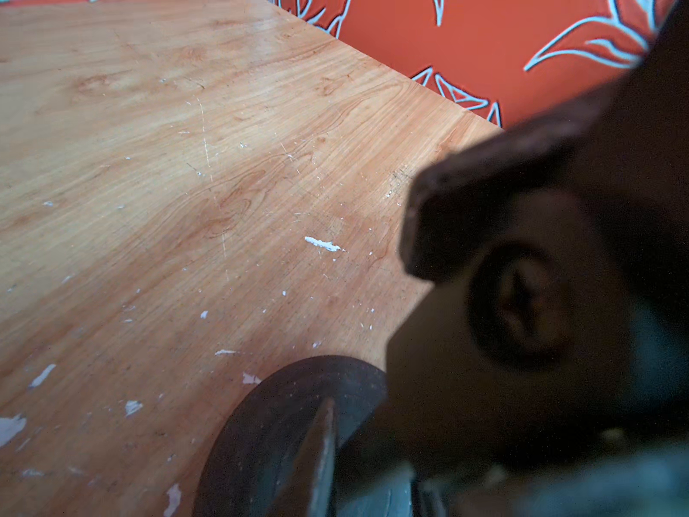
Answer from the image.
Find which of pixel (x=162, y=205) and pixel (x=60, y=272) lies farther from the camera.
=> Pixel (x=162, y=205), I'd say.
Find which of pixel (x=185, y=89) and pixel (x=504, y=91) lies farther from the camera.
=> Pixel (x=504, y=91), I'd say.
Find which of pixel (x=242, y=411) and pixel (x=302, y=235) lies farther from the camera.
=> Pixel (x=302, y=235), I'd say.
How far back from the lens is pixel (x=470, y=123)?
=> It's 16.5in away.
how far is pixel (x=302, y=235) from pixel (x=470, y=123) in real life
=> The distance is about 13.4in.
